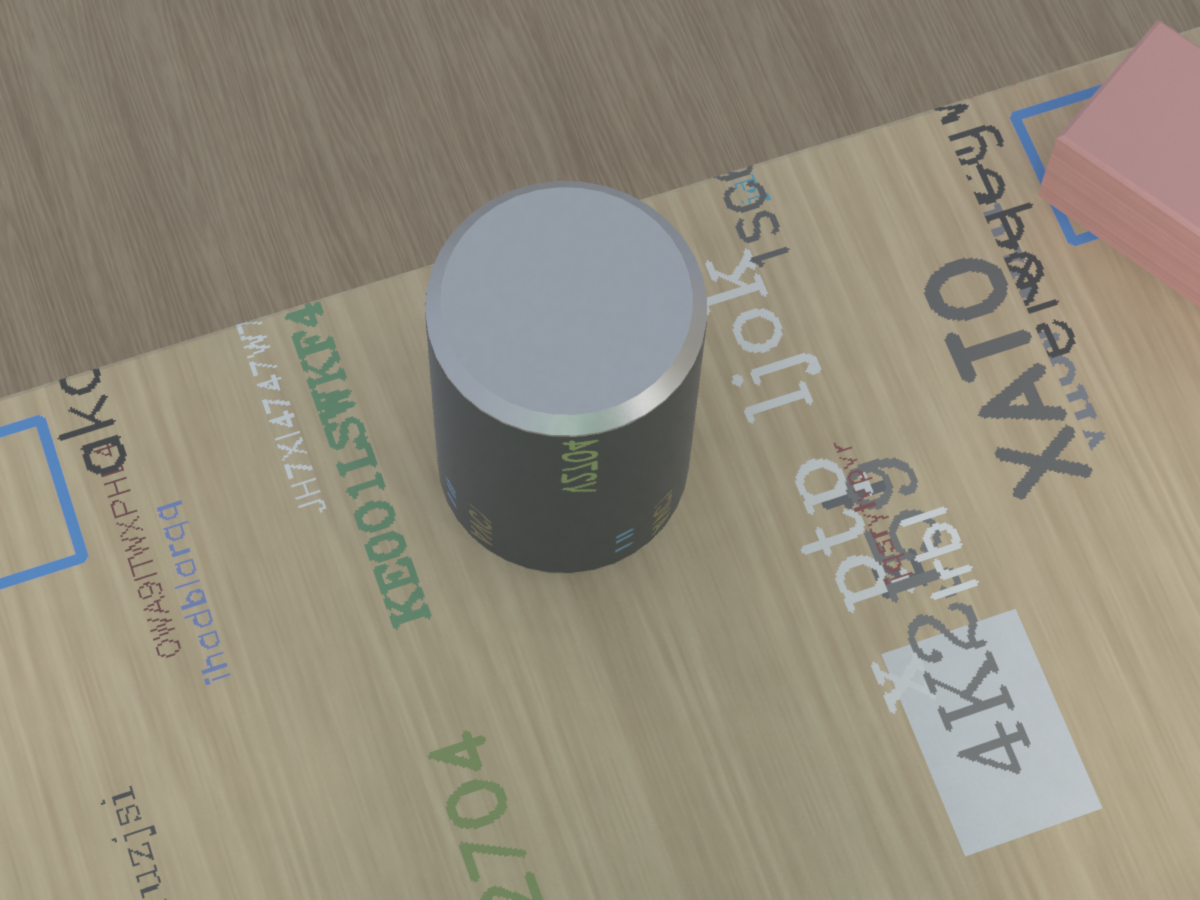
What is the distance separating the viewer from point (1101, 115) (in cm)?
87.7

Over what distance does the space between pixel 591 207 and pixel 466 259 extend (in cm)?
3.6

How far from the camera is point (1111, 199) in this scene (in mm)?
881

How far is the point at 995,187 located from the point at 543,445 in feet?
0.70

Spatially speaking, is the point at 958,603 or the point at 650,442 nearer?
the point at 650,442

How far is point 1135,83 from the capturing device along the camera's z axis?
0.88 meters

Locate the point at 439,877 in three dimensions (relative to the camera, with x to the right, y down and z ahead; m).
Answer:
(-0.045, 0.119, 0.823)

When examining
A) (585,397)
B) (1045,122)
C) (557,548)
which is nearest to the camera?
(585,397)

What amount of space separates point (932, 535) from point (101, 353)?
100.4 centimetres

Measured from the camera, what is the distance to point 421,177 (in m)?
1.83

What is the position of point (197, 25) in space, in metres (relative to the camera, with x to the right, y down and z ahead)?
(-0.255, -0.269, 1.873)

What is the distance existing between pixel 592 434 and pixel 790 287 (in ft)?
0.51

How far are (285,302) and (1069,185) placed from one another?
96.7 centimetres

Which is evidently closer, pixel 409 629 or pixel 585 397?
pixel 585 397

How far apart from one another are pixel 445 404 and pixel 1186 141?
24.4cm

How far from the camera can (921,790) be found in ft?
2.74

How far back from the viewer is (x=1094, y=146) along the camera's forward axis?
2.863 ft

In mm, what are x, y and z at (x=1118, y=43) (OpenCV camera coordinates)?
(330, -259, 1881)

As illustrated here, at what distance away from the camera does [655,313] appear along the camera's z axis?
77.0 cm

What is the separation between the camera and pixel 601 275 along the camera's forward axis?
2.540ft

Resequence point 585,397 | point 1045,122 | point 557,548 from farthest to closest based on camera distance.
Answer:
point 1045,122 > point 557,548 > point 585,397

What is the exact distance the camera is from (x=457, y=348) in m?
0.77
